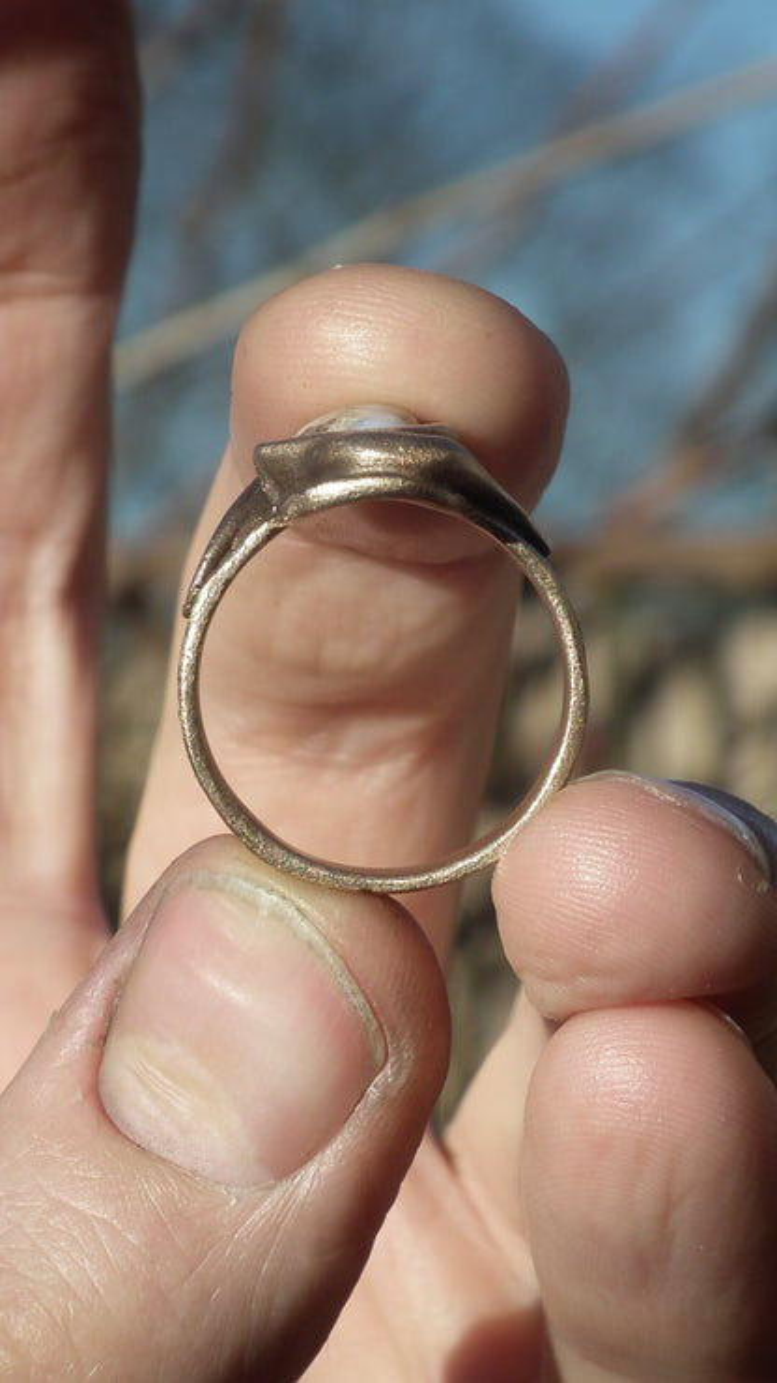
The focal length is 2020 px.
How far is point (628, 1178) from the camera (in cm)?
9.4
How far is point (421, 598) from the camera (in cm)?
11.3
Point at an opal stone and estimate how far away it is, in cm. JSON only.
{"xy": [361, 419], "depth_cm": 10.4}
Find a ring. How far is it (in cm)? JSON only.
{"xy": [339, 483], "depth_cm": 9.8}
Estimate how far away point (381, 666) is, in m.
0.116
